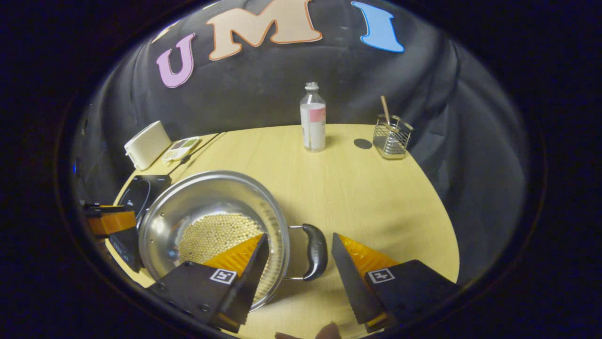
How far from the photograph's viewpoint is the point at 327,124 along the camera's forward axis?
0.50 meters

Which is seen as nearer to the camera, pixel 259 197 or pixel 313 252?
pixel 313 252

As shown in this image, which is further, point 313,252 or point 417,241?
point 417,241

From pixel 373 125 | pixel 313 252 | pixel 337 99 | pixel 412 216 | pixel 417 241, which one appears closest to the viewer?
pixel 313 252

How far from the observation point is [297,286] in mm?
154

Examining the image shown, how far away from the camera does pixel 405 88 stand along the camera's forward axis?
0.35 m

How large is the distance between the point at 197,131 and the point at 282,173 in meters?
0.49

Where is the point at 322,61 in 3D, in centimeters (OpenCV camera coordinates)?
(6.2, -37.4, 32.8)

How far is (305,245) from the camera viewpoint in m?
0.21

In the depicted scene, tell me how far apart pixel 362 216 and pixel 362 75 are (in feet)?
1.50

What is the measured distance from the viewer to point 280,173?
0.33 metres

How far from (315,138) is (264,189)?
0.718ft

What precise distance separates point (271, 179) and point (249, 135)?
25.1 centimetres

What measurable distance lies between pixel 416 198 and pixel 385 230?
115mm

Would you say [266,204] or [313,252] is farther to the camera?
[266,204]

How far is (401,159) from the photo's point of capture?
1.116 ft

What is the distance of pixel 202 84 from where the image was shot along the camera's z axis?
1.162 ft

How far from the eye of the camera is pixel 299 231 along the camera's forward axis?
22.8 cm

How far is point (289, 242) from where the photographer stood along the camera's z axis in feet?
0.47

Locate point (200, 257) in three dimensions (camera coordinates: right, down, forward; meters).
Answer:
(-0.176, 0.165, 0.175)

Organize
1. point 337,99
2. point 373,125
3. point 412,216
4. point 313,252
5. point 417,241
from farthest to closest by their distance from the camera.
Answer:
1. point 373,125
2. point 337,99
3. point 412,216
4. point 417,241
5. point 313,252

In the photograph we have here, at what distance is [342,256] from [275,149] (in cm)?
35.0

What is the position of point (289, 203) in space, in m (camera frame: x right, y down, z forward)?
(-0.022, 0.063, 0.271)
